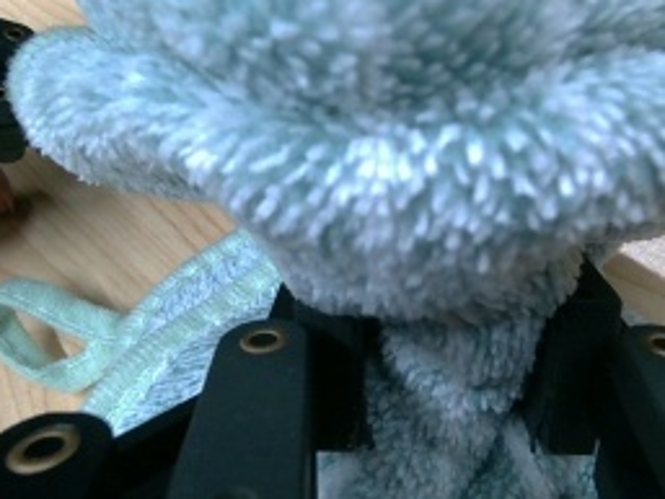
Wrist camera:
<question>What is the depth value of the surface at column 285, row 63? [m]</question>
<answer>I'd estimate 0.052 metres.</answer>
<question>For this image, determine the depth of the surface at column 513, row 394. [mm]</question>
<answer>Depth: 80 millimetres.</answer>
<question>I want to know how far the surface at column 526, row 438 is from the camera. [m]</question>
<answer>Close to 0.082 metres.</answer>
